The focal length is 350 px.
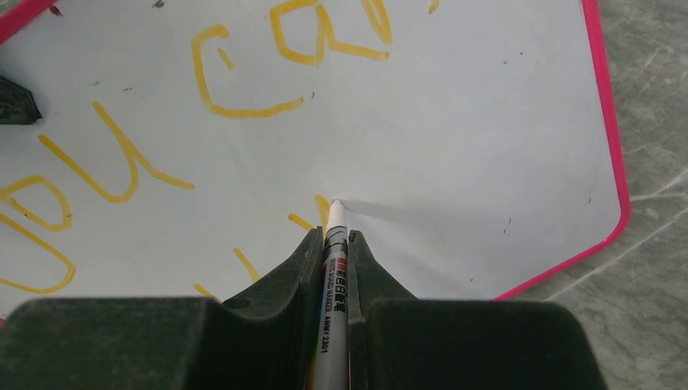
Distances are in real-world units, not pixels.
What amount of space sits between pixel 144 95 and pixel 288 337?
135mm

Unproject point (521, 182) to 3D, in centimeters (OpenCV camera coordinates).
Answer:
(9.8, -0.6, 20.2)

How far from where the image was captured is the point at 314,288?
0.10 meters

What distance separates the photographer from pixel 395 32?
153mm

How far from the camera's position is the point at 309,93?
0.16 meters

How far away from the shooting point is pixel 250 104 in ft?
0.52

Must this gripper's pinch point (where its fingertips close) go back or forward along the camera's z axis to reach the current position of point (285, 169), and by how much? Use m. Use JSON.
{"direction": "forward", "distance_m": 0.028}

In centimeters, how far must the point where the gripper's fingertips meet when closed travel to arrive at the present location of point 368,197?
4.8

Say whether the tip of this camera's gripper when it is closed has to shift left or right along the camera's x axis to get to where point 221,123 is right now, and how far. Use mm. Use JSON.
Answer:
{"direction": "left", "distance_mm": 53}

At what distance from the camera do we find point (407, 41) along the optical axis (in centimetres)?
15.6

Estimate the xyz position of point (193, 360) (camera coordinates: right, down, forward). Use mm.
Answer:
(-15, 16, 33)

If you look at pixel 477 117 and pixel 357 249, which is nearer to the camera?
pixel 357 249

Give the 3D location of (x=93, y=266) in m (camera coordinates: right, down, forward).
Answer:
(-0.138, 0.039, 0.187)

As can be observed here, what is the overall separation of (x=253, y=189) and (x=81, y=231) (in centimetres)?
8.9

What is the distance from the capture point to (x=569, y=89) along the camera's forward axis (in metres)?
0.18

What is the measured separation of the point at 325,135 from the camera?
0.17 m

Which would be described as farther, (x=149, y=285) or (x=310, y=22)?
(x=149, y=285)

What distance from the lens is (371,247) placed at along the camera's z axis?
209 millimetres

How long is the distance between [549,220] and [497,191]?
0.154 ft

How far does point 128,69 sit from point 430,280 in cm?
19.9

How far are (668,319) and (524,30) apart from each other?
0.23 meters

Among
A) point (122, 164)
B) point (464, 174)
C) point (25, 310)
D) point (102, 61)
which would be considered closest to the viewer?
point (25, 310)

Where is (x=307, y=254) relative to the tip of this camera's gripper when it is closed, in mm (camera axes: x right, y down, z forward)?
(-8, 1, -38)

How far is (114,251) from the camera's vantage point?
0.18 metres

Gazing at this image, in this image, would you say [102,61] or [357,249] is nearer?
[357,249]

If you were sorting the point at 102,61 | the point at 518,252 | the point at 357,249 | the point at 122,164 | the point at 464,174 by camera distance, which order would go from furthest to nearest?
the point at 518,252 > the point at 464,174 > the point at 122,164 > the point at 102,61 > the point at 357,249

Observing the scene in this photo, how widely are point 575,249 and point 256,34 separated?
0.23 metres
